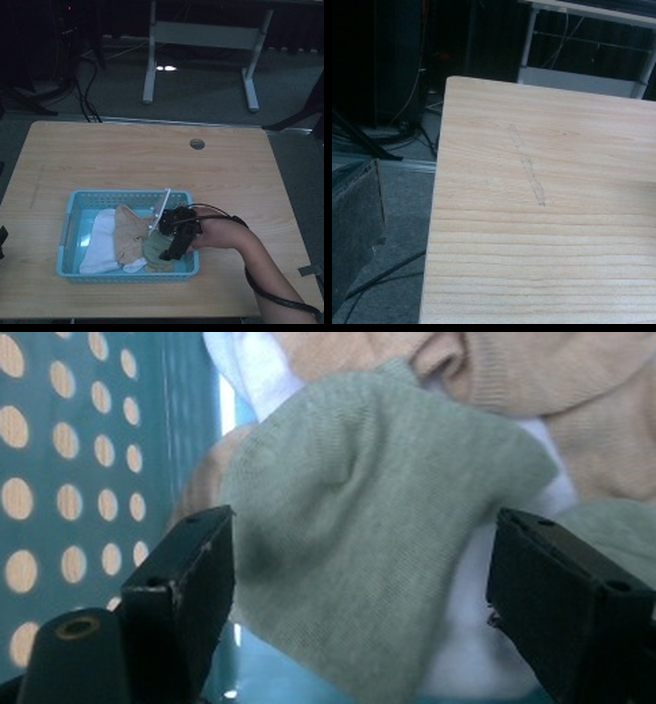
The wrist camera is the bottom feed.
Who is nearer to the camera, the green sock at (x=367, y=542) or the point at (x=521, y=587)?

That's the point at (x=521, y=587).

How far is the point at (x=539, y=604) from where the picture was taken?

8.2 centimetres.

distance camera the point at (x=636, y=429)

13.8 centimetres or so.

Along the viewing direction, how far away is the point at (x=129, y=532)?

That's 13.0 centimetres.

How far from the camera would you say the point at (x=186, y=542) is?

Roughly 8.2 centimetres from the viewpoint.

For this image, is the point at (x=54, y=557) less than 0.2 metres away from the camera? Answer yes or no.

Yes

